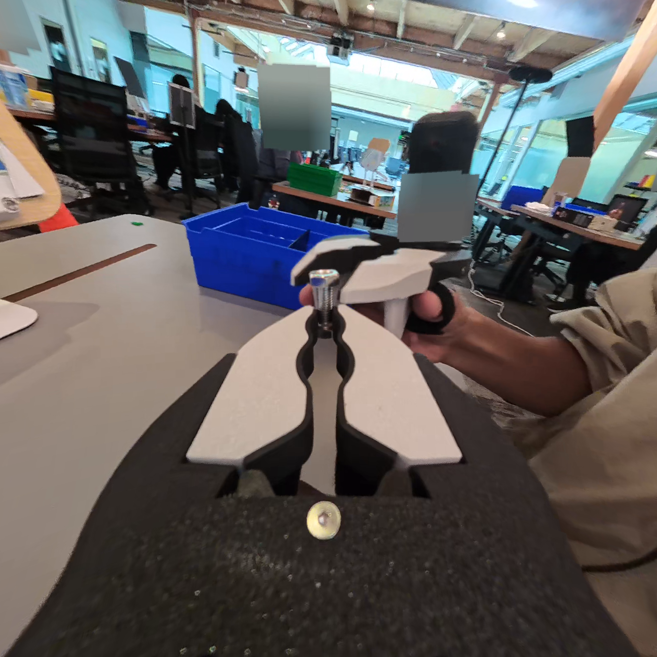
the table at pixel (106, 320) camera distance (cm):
34
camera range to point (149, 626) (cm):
4
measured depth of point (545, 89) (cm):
491
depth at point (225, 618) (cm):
4
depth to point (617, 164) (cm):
372
